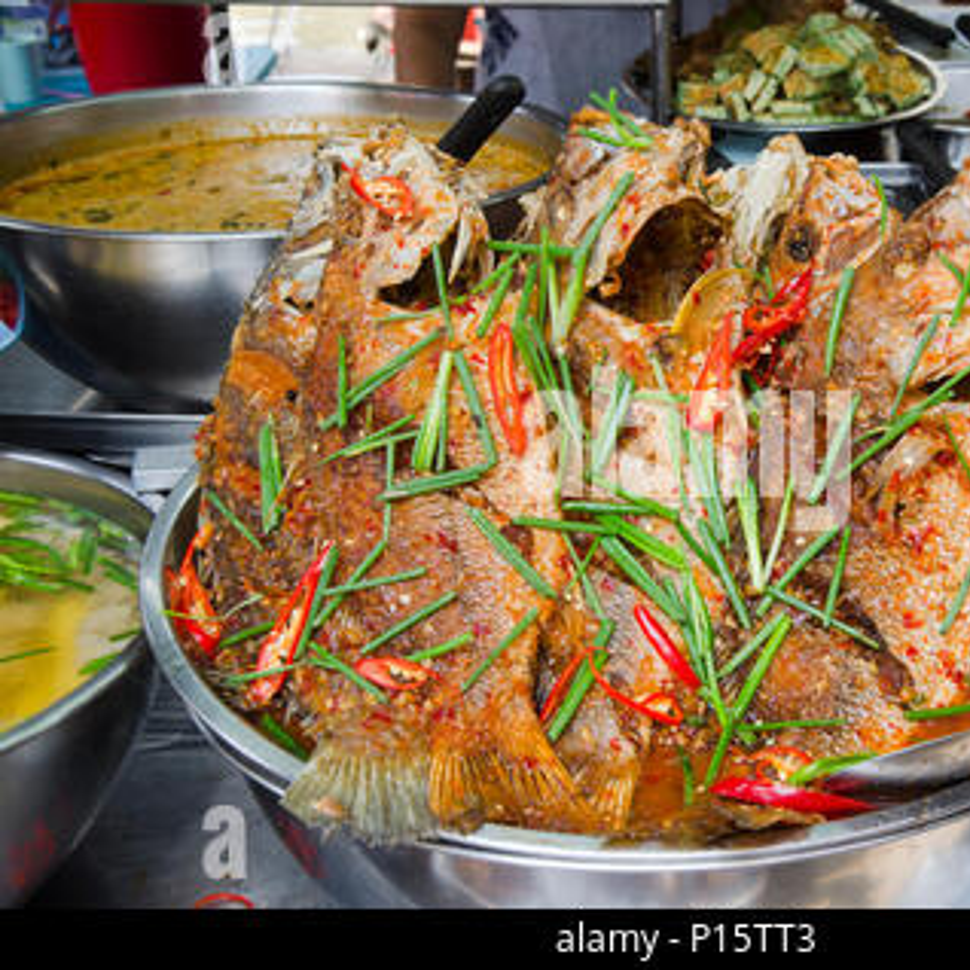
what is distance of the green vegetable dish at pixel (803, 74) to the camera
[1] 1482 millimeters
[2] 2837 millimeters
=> [1] 1482 millimeters
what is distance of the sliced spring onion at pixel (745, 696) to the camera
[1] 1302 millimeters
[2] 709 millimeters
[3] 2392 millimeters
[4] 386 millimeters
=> [2] 709 millimeters
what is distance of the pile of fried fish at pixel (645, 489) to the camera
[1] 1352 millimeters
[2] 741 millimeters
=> [2] 741 millimeters
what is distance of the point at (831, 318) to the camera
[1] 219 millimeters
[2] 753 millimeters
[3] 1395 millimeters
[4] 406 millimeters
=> [2] 753 millimeters
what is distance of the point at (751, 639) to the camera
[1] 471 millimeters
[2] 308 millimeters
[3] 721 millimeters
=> [3] 721 millimeters
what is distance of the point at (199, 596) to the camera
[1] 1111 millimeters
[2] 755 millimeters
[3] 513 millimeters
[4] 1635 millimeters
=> [2] 755 millimeters
